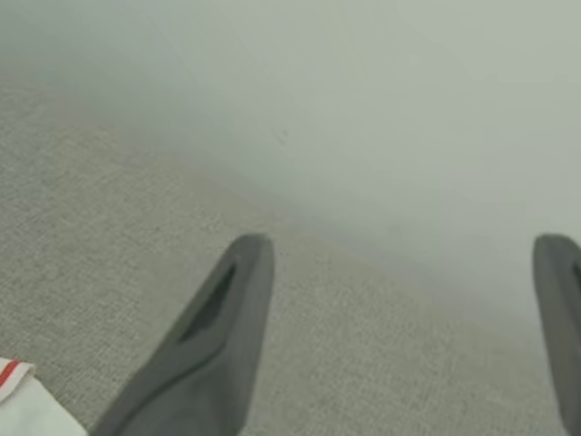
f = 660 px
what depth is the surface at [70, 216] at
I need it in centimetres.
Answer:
Roughly 35.8 centimetres
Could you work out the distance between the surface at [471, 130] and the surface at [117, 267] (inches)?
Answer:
Roughly 11.8 inches
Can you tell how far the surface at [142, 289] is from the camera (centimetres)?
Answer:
Roughly 33.2 centimetres
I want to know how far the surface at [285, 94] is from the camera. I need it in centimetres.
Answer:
Roughly 56.7 centimetres
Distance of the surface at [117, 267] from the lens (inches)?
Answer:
Roughly 13.4 inches
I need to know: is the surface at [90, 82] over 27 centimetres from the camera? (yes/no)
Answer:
Yes
